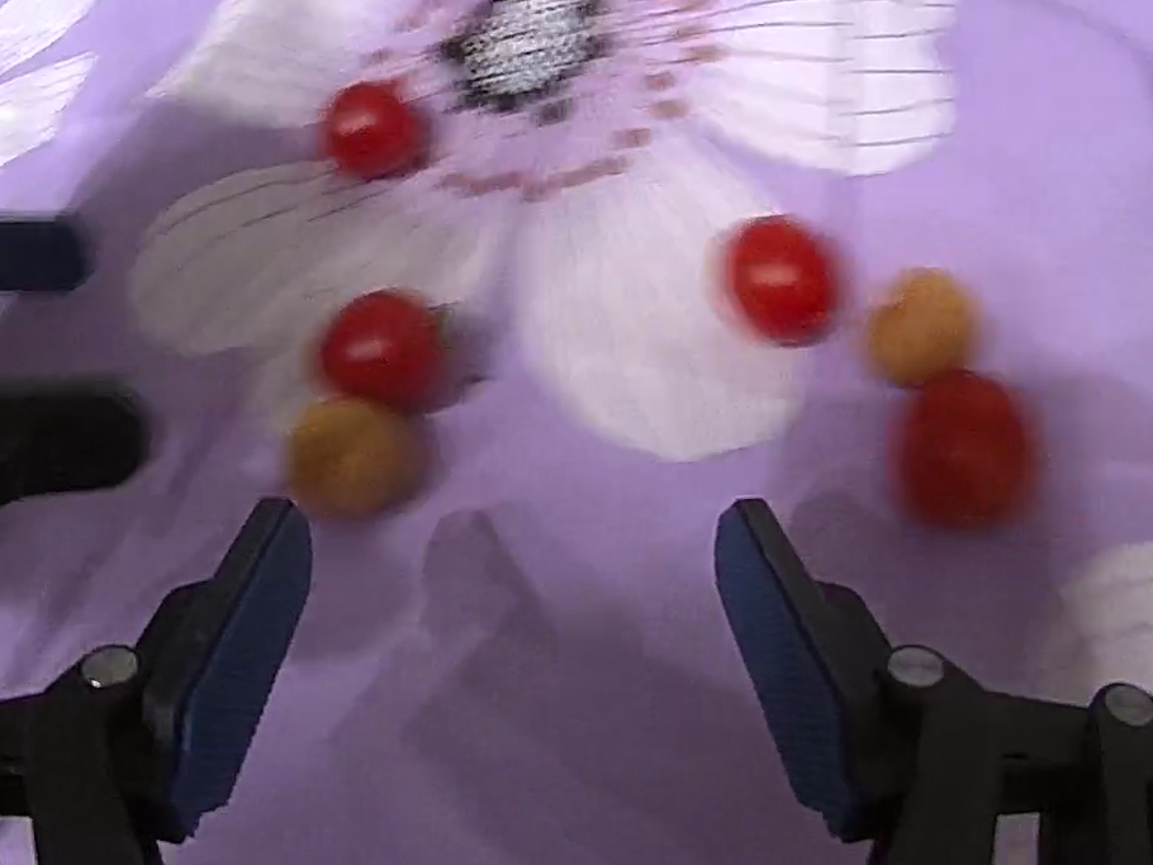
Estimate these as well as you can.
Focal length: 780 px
Judging by the image, how wide do you think the red tomato at pixel x=383, y=347 is? A rough figure will do.
0.03 meters, roughly.
Checking: how far is the red tomato at pixel x=383, y=347 from my camera right now? A rough figure will do.
Maybe 0.16 meters.
